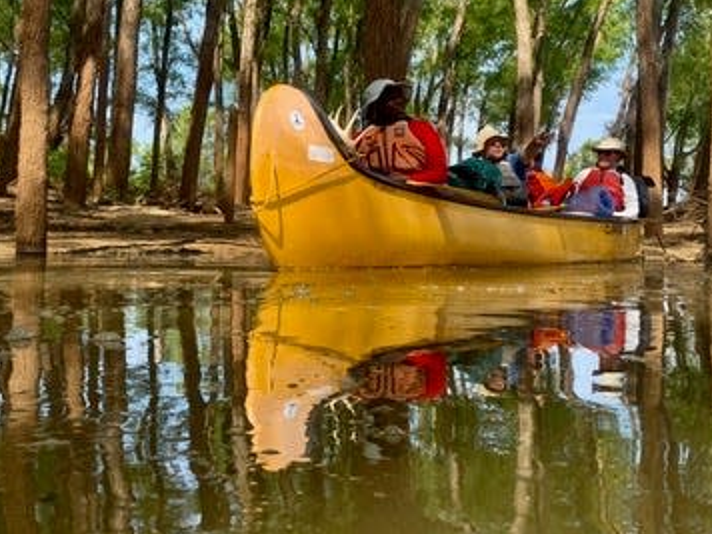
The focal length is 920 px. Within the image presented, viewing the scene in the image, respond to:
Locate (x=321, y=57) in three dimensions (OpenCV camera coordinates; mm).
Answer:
(-865, -5183, 22317)

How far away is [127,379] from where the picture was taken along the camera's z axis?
309cm

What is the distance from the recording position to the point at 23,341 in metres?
3.89

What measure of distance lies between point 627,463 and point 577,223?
30.9 feet

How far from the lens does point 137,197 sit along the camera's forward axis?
2357 centimetres

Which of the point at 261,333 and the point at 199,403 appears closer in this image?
the point at 199,403

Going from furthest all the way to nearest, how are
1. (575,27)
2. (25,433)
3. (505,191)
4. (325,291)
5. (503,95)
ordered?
(503,95), (575,27), (505,191), (325,291), (25,433)

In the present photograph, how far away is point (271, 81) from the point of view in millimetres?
36816

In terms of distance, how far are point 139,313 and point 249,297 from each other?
127 centimetres

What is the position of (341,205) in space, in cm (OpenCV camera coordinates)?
(-15, -59, 872)

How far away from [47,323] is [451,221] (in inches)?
213

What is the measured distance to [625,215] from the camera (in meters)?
12.9

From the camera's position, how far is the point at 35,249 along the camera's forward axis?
953cm

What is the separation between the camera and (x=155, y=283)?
7.36 m

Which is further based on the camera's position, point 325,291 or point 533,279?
point 533,279

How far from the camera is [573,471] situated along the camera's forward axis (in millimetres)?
2102

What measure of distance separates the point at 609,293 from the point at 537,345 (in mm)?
3511

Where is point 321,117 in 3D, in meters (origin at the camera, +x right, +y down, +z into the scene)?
(-0.33, -1.40, 8.50)

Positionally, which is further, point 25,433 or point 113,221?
point 113,221

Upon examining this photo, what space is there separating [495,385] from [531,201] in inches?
444

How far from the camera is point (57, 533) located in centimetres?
165

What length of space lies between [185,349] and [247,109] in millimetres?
17735

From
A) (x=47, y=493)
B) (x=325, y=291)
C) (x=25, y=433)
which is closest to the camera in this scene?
(x=47, y=493)
